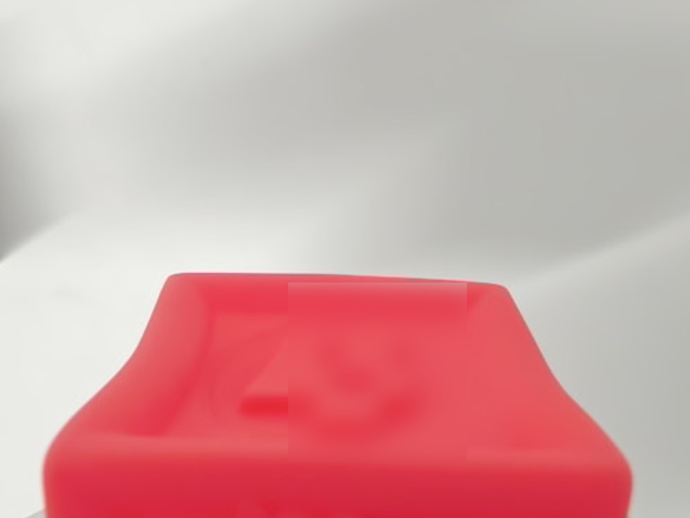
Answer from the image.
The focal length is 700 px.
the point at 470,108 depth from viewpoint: 202 millimetres
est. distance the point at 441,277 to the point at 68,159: 116 millimetres
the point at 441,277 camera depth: 216 millimetres
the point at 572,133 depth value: 204 millimetres
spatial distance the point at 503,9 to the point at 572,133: 40 millimetres
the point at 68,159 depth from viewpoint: 207 millimetres
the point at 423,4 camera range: 195 millimetres
